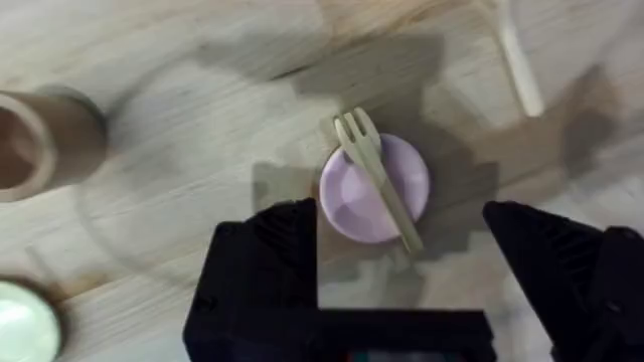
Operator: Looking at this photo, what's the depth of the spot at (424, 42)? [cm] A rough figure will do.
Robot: ~25 centimeters
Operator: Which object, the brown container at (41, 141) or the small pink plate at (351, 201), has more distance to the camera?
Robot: the small pink plate
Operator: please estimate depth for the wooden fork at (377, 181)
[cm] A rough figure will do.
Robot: ~25 centimeters
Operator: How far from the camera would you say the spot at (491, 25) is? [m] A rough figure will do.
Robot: ~0.25 meters
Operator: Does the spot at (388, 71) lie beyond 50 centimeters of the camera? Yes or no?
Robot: no
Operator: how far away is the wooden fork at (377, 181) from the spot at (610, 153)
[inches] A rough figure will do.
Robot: ~7 inches
